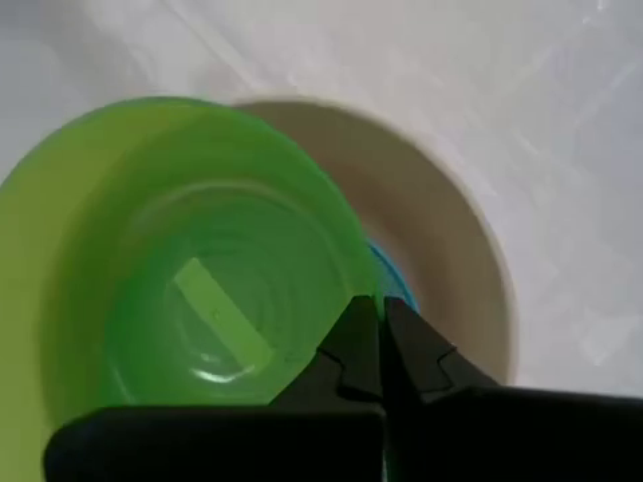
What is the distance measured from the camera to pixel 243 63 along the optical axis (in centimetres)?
32.2

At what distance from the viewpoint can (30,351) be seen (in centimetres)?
13.2

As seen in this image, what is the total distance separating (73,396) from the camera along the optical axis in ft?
0.449

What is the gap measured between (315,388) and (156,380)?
10.7 centimetres

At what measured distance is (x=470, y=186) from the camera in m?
0.293

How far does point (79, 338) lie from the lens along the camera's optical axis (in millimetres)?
142

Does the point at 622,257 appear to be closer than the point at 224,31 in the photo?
Yes

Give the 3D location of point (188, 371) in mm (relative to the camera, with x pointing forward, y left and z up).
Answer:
(149, 46, -45)

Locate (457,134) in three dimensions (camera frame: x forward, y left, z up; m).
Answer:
(0.304, -0.095, 0.074)

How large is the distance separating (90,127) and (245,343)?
0.275ft

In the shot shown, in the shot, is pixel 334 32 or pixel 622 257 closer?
pixel 622 257

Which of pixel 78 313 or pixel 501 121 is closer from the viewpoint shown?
pixel 78 313

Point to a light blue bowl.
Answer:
(390,283)

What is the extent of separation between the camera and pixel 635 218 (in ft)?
0.933

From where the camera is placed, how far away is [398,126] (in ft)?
1.004

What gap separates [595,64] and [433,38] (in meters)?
0.119

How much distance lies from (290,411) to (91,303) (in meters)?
0.132

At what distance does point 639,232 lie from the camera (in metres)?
0.282
